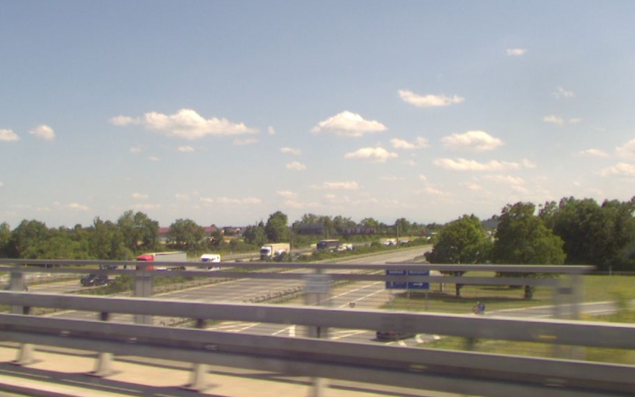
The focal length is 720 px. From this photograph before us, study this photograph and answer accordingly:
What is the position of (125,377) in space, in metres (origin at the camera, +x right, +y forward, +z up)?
(-2.06, 7.40, -1.83)

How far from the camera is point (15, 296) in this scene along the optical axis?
322 inches

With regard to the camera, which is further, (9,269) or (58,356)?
(9,269)

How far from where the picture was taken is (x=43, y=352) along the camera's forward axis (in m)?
8.75

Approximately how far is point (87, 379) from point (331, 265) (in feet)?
9.24

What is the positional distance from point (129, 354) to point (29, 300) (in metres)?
1.91

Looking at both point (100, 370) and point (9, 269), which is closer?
point (100, 370)

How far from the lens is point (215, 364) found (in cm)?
638

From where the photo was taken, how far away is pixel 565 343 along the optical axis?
521cm

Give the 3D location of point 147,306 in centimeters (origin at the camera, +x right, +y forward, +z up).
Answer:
(-174, 713, -105)

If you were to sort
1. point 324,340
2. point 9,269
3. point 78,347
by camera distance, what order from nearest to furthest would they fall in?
point 324,340, point 78,347, point 9,269

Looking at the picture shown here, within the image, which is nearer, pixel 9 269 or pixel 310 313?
pixel 310 313

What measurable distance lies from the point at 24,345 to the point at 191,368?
2.11 m

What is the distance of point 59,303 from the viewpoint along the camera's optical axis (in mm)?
7784

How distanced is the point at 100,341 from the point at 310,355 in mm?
2444

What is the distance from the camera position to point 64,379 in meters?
7.28

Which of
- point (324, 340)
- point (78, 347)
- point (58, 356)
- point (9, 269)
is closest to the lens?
point (324, 340)

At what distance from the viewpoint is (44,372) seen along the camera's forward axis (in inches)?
300

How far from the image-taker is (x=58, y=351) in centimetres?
874

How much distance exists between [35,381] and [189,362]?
1.97 metres

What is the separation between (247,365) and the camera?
621cm

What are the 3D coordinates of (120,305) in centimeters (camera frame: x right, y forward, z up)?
(-209, 733, -107)

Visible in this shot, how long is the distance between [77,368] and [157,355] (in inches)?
65.5
